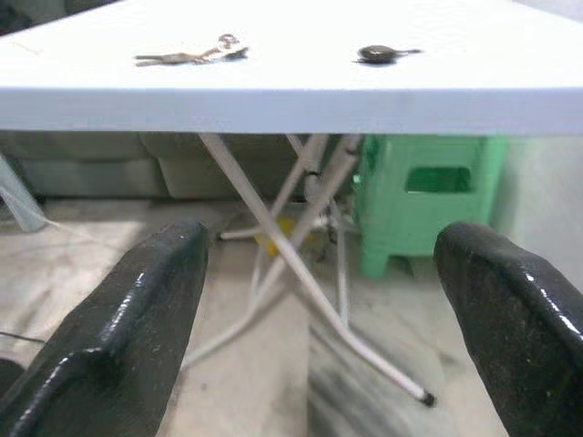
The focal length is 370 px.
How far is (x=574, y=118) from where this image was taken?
0.906ft

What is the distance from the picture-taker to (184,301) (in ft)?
0.266

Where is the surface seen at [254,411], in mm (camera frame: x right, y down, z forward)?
(-77, 438, 800)

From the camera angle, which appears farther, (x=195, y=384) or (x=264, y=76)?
(x=195, y=384)

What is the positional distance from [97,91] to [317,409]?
762 mm

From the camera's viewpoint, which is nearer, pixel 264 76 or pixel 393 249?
pixel 264 76

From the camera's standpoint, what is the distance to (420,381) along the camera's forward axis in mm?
829

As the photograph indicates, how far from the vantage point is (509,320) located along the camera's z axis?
0.068 meters

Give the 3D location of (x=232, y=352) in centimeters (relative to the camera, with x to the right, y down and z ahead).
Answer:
(-14.0, 34.5, 90.0)

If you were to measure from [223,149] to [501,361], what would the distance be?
52.9 cm

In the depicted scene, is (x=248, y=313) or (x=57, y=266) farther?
(x=57, y=266)

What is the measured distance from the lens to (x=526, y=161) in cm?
84.9

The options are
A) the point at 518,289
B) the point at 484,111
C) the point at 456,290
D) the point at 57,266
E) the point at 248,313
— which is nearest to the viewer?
the point at 518,289

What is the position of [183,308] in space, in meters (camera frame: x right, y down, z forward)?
(-0.023, 0.021, 0.081)

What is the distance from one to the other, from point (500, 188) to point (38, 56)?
0.961 metres

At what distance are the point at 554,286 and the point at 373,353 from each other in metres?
0.813

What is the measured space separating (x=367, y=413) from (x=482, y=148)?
0.654 m

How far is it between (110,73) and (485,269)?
34.2 cm

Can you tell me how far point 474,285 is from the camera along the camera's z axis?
0.080 meters

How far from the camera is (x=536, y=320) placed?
6.1 centimetres

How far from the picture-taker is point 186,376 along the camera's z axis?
0.859 meters

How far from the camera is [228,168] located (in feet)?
1.899

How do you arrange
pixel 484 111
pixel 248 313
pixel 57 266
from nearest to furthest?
1. pixel 484 111
2. pixel 248 313
3. pixel 57 266
